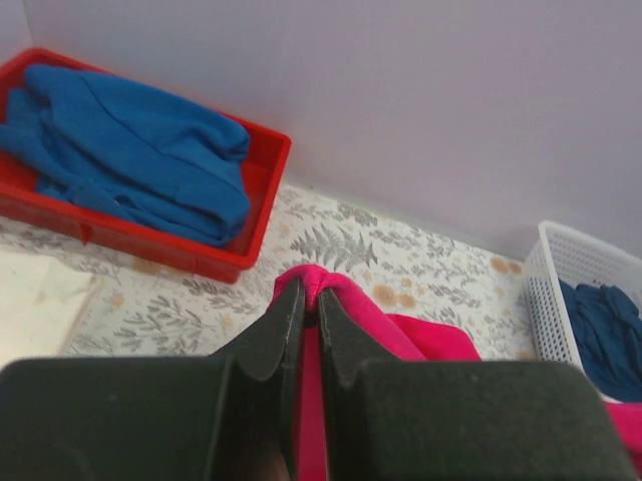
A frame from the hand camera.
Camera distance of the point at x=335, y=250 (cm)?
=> 65.8 cm
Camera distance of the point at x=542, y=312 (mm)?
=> 655 mm
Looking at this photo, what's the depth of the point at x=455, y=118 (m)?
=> 0.620 m
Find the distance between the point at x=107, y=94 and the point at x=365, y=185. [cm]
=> 44.8 cm
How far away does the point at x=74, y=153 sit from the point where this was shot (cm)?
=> 51.8 cm
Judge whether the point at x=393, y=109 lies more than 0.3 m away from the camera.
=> yes
